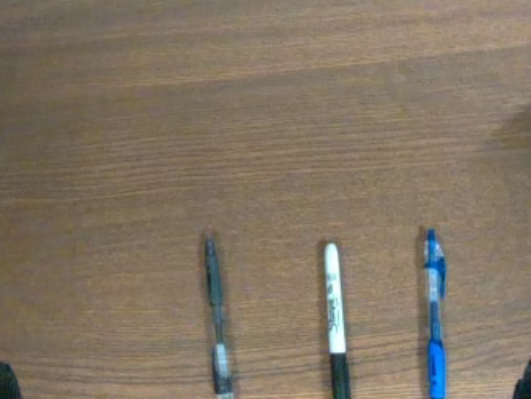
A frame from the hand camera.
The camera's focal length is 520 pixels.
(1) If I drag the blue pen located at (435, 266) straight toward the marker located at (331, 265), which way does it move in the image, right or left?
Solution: Left.
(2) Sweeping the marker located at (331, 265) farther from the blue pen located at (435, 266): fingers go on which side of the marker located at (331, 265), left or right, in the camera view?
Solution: Right.
